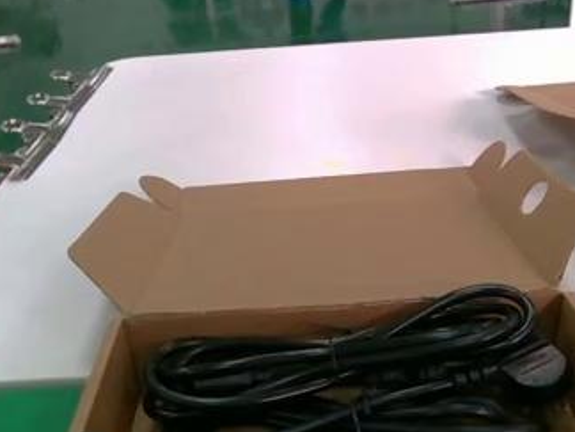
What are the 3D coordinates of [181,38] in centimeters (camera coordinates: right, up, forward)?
(-53.3, 89.9, 350.9)

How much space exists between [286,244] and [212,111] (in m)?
0.300

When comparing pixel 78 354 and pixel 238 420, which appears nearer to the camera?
pixel 238 420

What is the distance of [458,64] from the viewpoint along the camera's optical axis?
0.757 meters

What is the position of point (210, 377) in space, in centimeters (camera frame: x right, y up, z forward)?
(-3.8, -7.9, 34.6)

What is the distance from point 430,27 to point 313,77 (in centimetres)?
274.3

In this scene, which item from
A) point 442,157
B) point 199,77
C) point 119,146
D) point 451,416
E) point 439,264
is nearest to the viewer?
point 451,416

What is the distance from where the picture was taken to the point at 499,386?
1.083ft

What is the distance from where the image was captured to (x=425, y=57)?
0.782 meters

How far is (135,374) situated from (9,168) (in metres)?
0.349

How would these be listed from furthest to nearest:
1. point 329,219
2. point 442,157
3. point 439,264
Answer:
point 442,157 > point 329,219 > point 439,264

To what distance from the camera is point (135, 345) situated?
373mm

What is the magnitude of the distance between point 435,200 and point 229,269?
164mm

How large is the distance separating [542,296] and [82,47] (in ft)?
11.526

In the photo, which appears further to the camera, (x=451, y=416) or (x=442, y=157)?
(x=442, y=157)

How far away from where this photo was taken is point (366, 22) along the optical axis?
11.446 feet

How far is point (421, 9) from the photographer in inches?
141.53

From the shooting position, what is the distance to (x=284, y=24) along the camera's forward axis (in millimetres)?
3574

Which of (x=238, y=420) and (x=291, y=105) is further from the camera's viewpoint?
(x=291, y=105)

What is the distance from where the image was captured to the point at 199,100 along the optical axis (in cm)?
73.9

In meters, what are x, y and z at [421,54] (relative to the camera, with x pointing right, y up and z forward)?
(0.155, 0.187, 0.794)

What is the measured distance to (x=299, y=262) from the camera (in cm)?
42.7

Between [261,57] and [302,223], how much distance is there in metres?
0.405
